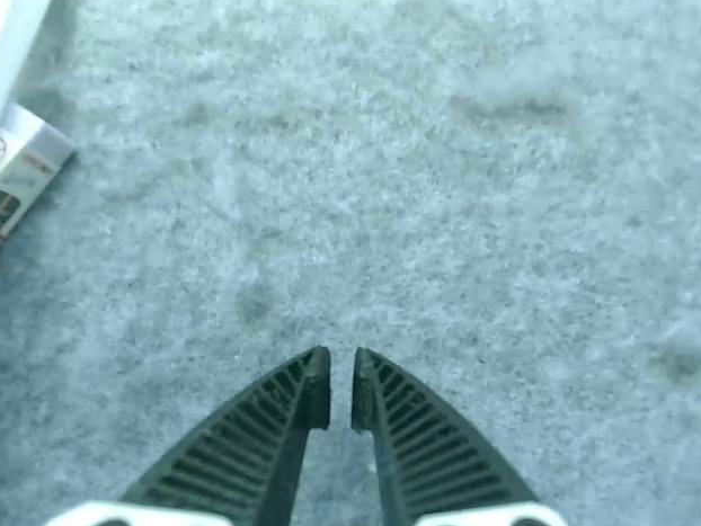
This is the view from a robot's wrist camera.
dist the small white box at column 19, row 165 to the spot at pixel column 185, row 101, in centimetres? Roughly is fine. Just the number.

5

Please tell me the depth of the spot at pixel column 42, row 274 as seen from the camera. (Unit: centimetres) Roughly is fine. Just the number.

15

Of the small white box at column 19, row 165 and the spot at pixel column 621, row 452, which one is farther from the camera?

small white box at column 19, row 165

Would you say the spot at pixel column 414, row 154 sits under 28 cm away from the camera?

Yes

